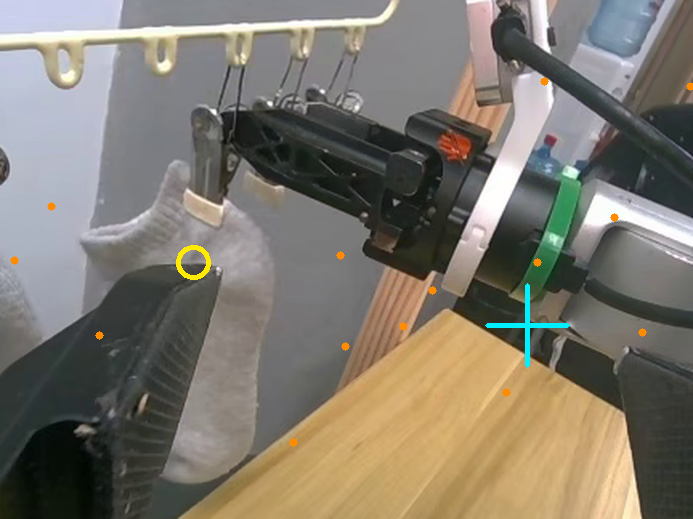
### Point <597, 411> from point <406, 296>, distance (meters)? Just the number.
0.220

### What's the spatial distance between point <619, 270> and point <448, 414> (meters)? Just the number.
0.368

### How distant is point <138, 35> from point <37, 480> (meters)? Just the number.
0.150

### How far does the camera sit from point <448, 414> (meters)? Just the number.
0.546

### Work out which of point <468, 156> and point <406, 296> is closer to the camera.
point <468, 156>

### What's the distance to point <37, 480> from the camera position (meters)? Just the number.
0.061

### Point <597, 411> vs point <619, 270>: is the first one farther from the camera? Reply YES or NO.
YES

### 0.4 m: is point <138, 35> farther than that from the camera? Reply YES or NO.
NO

